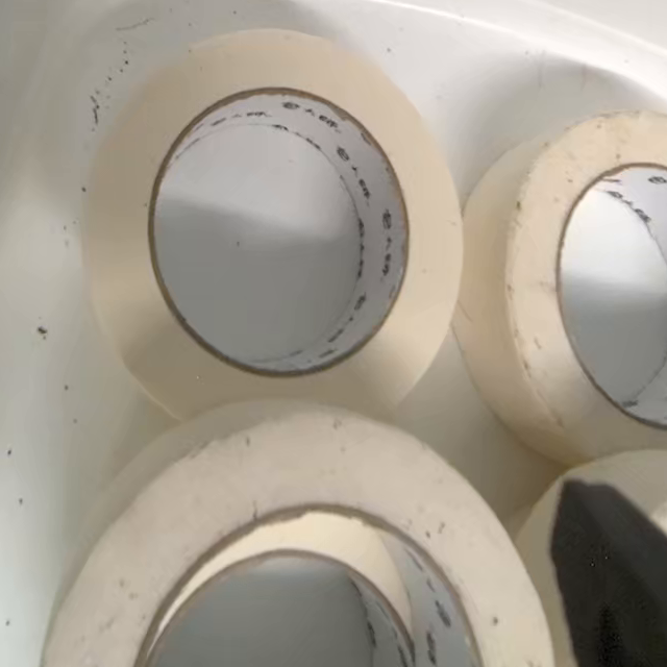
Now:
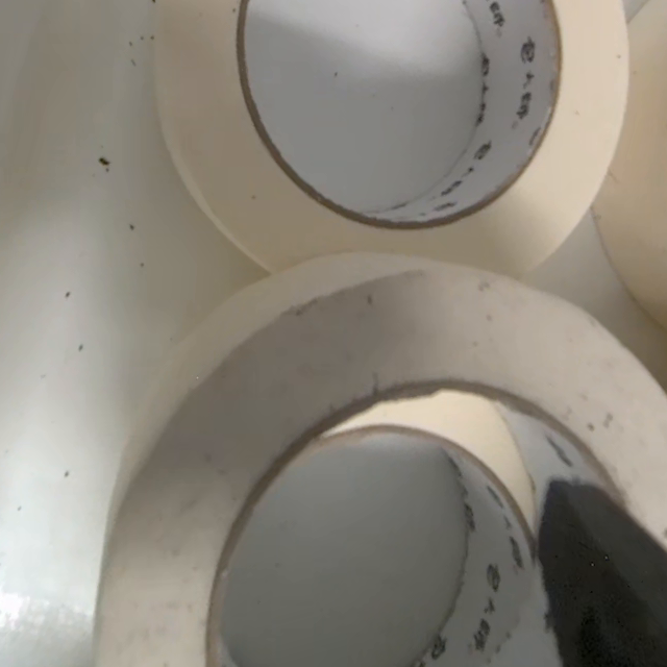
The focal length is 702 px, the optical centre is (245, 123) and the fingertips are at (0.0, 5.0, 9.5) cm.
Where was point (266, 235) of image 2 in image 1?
[175, 389]
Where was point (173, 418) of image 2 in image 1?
[92, 553]
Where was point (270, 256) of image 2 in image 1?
[179, 407]
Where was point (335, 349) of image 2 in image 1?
[222, 484]
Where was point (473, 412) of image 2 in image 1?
[348, 531]
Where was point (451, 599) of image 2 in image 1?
out of view
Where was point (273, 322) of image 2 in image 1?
[174, 466]
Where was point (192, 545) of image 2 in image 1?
[109, 662]
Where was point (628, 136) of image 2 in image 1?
[468, 286]
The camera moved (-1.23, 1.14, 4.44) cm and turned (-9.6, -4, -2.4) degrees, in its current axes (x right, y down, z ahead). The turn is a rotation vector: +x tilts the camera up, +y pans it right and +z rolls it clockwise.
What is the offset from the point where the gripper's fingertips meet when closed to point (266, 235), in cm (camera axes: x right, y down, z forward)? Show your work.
Same point in image 1: (175, 389)
Lens distortion: small
With the camera's turn undone = (175, 389) rotated by (9.6, 4, 2.4) degrees = (218, 259)
Disparity in x = 218 − 266 = -48 px
Pixels from centre = 218 − 245 = -27 px
Depth = (focal length × move right − pixels from centre × move ahead) ÷ disparity = (702 × (-1.23) − (-27) × 4.44) ÷ (-48) = (-863.46 − (-119.88)) ÷ (-48) = -743.58 ÷ (-48) = 15.5 cm
Right of the camera ≈ 0.5 cm
Down from the camera ≈ 2.3 cm
Offset = (right, down, depth) − fingertips = (0.5, 2.3, 15.5) − (0.0, 5.0, 9.5) = (0.5, -2.7, 6.0) cm
Between the fingers? no
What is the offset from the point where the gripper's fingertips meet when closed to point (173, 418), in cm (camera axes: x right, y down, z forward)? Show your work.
Same point in image 1: (92, 553)
Lens distortion: small
With the camera's turn undone = (92, 553) rotated by (9.6, 4, 2.4) degrees = (139, 396)
Disparity in x = 139 − 173 = -34 px
Pixels from centre = 139 − 245 = -106 px
Depth = (focal length × move right − pixels from centre × move ahead) ÷ disparity = (702 × (-1.23) − (-106) × 4.44) ÷ (-34) = (-863.46 − (-470.64)) ÷ (-34) = -392.82 ÷ (-34) = 11.6 cm
Right of the camera ≈ -1.2 cm
Down from the camera ≈ 4.5 cm
Offset = (right, down, depth) − fingertips = (-1.2, 4.5, 11.6) − (0.0, 5.0, 9.5) = (-1.2, -0.5, 2.1) cm
Between the fingers? no
